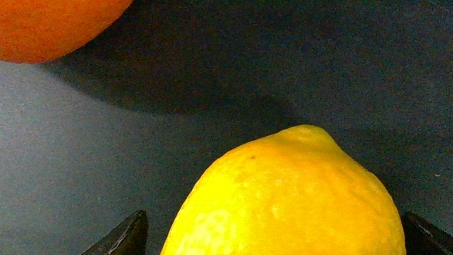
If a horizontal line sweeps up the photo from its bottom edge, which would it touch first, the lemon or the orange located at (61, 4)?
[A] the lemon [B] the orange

[A]

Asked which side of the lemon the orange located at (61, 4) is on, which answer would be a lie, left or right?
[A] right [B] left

[A]

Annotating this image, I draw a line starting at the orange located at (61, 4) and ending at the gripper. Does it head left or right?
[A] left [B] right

[B]

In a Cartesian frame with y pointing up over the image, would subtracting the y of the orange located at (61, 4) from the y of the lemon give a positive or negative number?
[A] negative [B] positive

[A]

